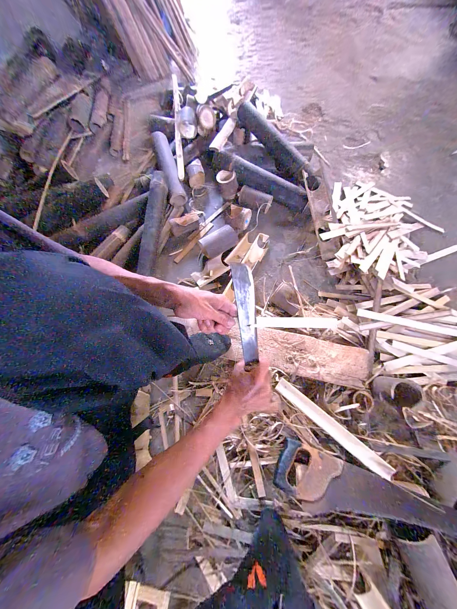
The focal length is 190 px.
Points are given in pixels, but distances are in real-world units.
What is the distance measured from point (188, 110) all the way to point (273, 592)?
159.0 centimetres

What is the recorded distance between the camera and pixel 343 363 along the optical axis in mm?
570

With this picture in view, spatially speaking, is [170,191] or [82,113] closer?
[170,191]

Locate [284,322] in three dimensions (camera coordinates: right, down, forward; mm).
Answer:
(110, 36, 385)

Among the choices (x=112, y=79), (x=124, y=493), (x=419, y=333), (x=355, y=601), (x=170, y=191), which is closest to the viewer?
(x=124, y=493)

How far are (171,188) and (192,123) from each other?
0.38m

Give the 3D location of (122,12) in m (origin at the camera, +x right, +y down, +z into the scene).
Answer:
(-0.607, -1.679, 1.119)

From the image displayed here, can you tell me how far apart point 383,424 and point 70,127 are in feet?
5.70

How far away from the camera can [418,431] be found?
54.0 centimetres

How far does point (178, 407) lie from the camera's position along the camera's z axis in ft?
1.91

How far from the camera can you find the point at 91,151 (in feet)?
3.18

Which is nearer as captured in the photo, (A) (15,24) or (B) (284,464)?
(B) (284,464)

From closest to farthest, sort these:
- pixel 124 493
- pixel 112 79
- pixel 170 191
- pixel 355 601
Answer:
1. pixel 124 493
2. pixel 355 601
3. pixel 170 191
4. pixel 112 79

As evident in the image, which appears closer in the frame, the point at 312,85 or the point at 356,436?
the point at 356,436

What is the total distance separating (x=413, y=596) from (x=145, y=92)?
6.761 ft

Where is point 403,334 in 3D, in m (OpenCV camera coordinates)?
(0.531, 0.090, 0.590)

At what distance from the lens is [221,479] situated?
0.52 metres

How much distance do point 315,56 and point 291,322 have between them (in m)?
1.98

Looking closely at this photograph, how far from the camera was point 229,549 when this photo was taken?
1.532 feet

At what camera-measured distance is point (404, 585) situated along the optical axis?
41.8 cm

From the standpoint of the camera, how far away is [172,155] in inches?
34.11

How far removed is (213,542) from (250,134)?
4.514 feet

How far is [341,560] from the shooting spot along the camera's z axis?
447 millimetres
